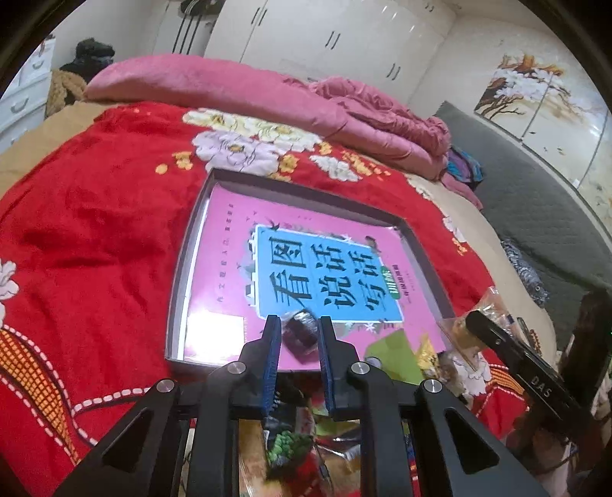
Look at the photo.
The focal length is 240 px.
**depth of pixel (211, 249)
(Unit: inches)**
Looks like 8.4 inches.

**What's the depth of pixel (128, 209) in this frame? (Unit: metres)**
Roughly 0.192 metres.

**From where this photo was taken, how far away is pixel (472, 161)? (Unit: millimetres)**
Around 1221 millimetres.

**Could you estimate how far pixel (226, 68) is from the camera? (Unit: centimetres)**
It's 46.7 centimetres away.

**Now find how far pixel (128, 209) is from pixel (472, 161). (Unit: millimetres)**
It's about 1842 millimetres.

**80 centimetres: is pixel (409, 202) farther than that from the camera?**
no

